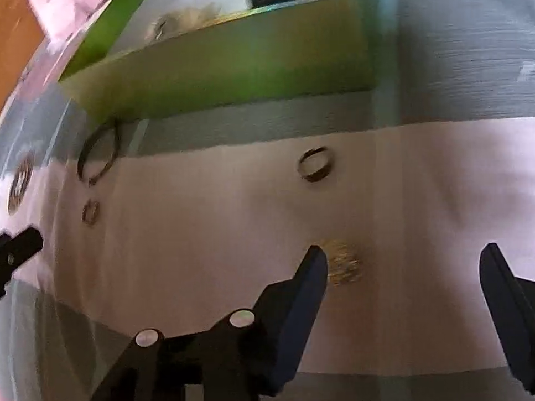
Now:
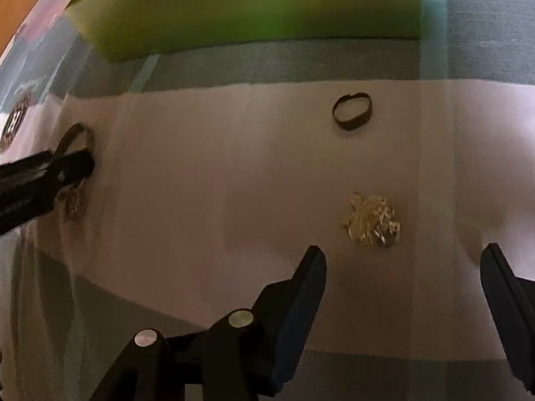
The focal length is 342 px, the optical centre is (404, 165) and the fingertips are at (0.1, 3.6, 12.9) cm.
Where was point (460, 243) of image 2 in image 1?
[417, 274]
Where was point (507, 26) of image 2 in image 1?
[454, 63]
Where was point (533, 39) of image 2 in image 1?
[479, 72]
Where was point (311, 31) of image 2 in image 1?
[276, 93]
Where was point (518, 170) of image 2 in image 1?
[467, 201]
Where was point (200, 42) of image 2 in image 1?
[181, 107]
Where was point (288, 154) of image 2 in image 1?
[264, 206]
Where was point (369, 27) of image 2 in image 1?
[326, 84]
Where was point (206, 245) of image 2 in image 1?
[203, 288]
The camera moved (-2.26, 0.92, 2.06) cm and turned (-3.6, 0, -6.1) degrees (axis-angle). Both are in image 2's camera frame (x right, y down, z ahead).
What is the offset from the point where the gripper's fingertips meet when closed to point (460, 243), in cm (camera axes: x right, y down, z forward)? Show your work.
Match in image 1: (417, 274)
Lens distortion: small
With the camera's turn undone = (417, 274) rotated by (3.6, 0, 6.1) degrees = (406, 252)
Parallax in x = 406 - 460 = -54 px
Pixels from centre = 406 - 404 = 2 px
Depth = (focal length × move right - pixels from centre × move ahead) / parallax = (342 × (-2.26) - 2 × 2.06) / (-54) = (-772.92 - 4.12) / (-54) = -777.04 / (-54) = 14.4 cm
Right of the camera = (x - centre x) × depth / focal length = (460 - 404) × 14.4 / 342 = 2.4 cm
Down from the camera = (y - centre y) × depth / focal length = (243 - 165) × 14.4 / 342 = 3.3 cm
Offset = (right, down, depth) - fingertips = (2.4, 3.3, 14.4) - (0.1, 3.6, 12.9) = (2.3, -0.3, 1.5) cm
Between the fingers? maybe
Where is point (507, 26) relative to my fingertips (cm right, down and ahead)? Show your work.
Match in image 1: (454, 63)
Lens distortion: too large to triangulate
Depth ≈ 19.0 cm
Right of the camera ≈ 6.3 cm
Down from the camera ≈ -8.5 cm
Offset = (right, down, depth) - fingertips = (6.3, -8.5, 19.0) - (0.1, 3.6, 12.9) = (6.2, -12.1, 6.1) cm
Between the fingers? no
